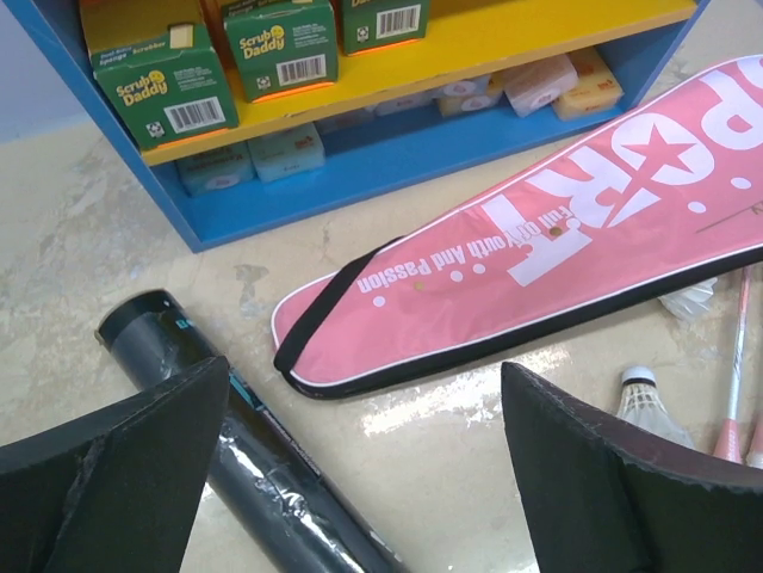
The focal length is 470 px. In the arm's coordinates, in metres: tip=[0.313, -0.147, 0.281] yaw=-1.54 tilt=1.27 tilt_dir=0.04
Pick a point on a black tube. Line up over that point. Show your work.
Black tube: at (308, 530)
Where the gripper would land: (375, 452)
Error right in the picture: about -0.045 m
Error up in the picture: about -0.056 m
Picture right, in the arm's axes = (cos(yaw), sin(yaw)) = (cos(-1.54), sin(-1.54)) = (0.031, -1.000)
Picture up, in the arm's axes = (-sin(yaw), cos(yaw)) = (1.000, 0.031)
Move = error right * picture right + error up * picture up = -0.045 * (0.031, -1.000) + (-0.056) * (1.000, 0.031) = (-0.057, 0.043) m
Target = tip + move = (0.313, -0.147) + (-0.057, 0.043) = (0.256, -0.104) m
Distance to move = sqrt((-0.057)^2 + 0.043^2) = 0.071 m
Lined up before moving (within 0.02 m)? 0.071 >= 0.02, so no
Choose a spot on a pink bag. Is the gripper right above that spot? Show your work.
Pink bag: at (645, 209)
Where the gripper would land: (375, 452)
Error right in the picture: about 0.257 m
Error up in the picture: about 0.216 m
Picture right, in the arm's axes = (cos(yaw), sin(yaw)) = (cos(-1.54), sin(-1.54)) = (0.031, -1.000)
Picture up, in the arm's axes = (-sin(yaw), cos(yaw)) = (1.000, 0.031)
Move = error right * picture right + error up * picture up = 0.257 * (0.031, -1.000) + 0.216 * (1.000, 0.031) = (0.224, -0.250) m
Target = tip + move = (0.313, -0.147) + (0.224, -0.250) = (0.537, -0.397) m
Distance to move = sqrt(0.224^2 + (-0.250)^2) = 0.336 m
Lined up (within 0.02 m)? 0.336 >= 0.02, so no
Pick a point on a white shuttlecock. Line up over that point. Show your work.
White shuttlecock: at (687, 305)
Where the gripper would land: (375, 452)
Error right in the picture: about 0.281 m
Error up in the picture: about 0.123 m
Picture right, in the arm's axes = (cos(yaw), sin(yaw)) = (cos(-1.54), sin(-1.54)) = (0.031, -1.000)
Picture up, in the arm's axes = (-sin(yaw), cos(yaw)) = (1.000, 0.031)
Move = error right * picture right + error up * picture up = 0.281 * (0.031, -1.000) + 0.123 * (1.000, 0.031) = (0.132, -0.277) m
Target = tip + move = (0.313, -0.147) + (0.132, -0.277) = (0.445, -0.424) m
Distance to move = sqrt(0.132^2 + (-0.277)^2) = 0.307 m
Lined up before moving (within 0.02 m)? 0.307 >= 0.02, so no
